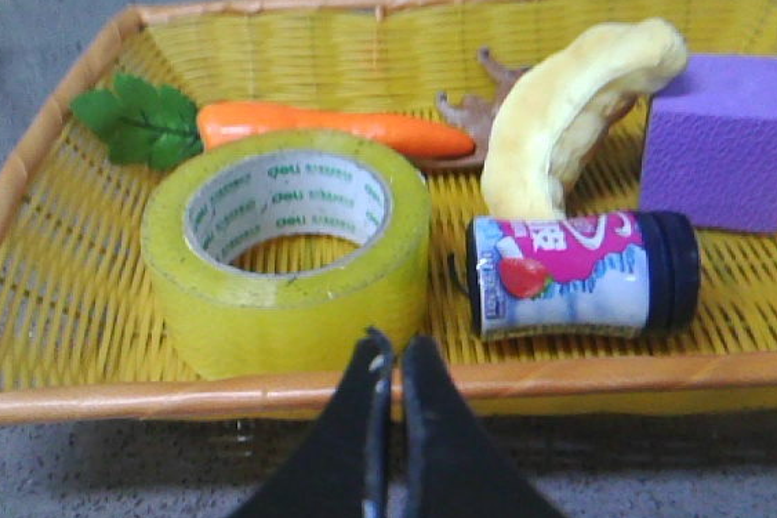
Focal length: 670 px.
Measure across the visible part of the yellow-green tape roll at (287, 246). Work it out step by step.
Actual size ≈ 10.2 cm
Opposite edges: (143, 261), (428, 242)
Apparent size = √((428 - 143)² + (261 - 242)²) = 286 px
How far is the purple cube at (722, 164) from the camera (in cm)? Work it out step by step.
Actual size ≈ 8.1 cm
Opposite edges: (715, 227), (735, 56)
Apparent size = √((735 - 715)² + (227 - 56)²) = 172 px
Distance from the camera = focal length × actual size / apparent size = 670 × 8.1 / 172 = 31.6 cm
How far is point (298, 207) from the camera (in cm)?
31.6
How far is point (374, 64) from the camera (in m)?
0.41
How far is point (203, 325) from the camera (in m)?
0.23
